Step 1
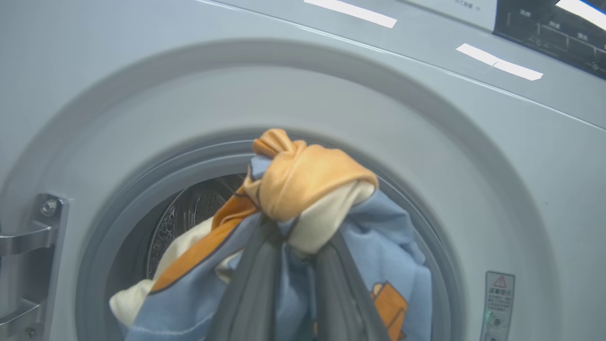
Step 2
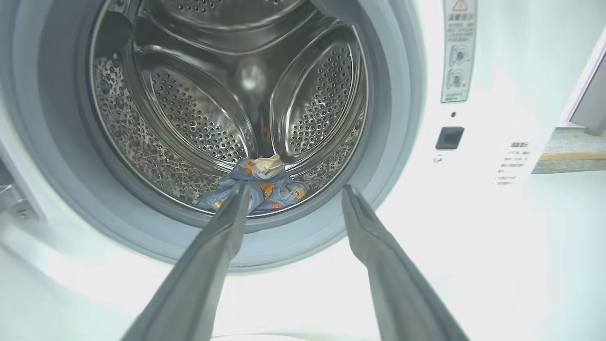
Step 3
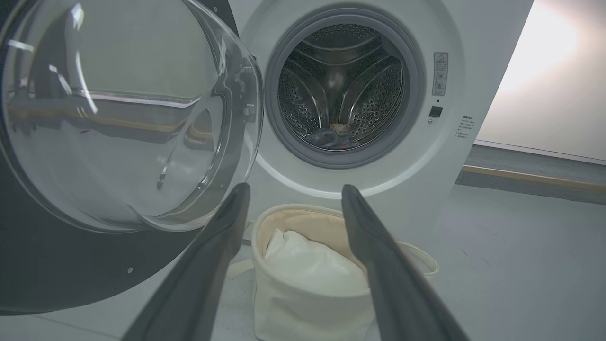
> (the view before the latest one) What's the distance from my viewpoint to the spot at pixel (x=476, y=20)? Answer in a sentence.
From the look of it, the spot at pixel (x=476, y=20) is 0.17 metres from the camera.
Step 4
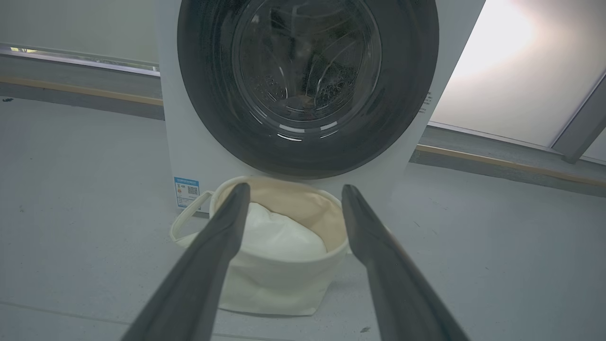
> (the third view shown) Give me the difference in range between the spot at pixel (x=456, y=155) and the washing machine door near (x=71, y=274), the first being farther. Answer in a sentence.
Relative to the washing machine door near (x=71, y=274), the spot at pixel (x=456, y=155) is further back by 0.29 metres.
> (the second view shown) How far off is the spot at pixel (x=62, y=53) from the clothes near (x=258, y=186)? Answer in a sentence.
The actual distance between the clothes near (x=258, y=186) and the spot at pixel (x=62, y=53) is close to 0.26 metres.
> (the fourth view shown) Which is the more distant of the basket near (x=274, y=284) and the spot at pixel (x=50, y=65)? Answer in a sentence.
Out of the basket near (x=274, y=284) and the spot at pixel (x=50, y=65), the one further from the camera is the spot at pixel (x=50, y=65).
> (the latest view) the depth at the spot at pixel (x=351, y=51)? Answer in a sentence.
From where the picture was taken, the spot at pixel (x=351, y=51) is about 0.47 metres away.
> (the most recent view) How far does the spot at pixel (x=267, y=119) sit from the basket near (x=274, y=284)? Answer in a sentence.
The distance from the basket near (x=274, y=284) to the spot at pixel (x=267, y=119) is 0.36 metres.
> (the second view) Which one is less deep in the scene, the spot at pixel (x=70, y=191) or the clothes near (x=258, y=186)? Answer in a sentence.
In the comparison between the spot at pixel (x=70, y=191) and the clothes near (x=258, y=186), the closer to the camera is the spot at pixel (x=70, y=191).
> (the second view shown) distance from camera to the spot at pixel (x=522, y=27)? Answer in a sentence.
The estimated depth of the spot at pixel (x=522, y=27) from the camera is 0.16 metres.
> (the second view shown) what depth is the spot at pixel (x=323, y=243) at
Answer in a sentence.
The spot at pixel (x=323, y=243) is at a depth of 0.28 metres.
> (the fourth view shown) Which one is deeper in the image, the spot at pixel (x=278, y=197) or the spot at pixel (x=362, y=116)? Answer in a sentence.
Between the spot at pixel (x=278, y=197) and the spot at pixel (x=362, y=116), the one that lies farther from the camera is the spot at pixel (x=278, y=197).
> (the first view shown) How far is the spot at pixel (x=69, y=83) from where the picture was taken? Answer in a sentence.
The spot at pixel (x=69, y=83) is at a depth of 0.15 metres.
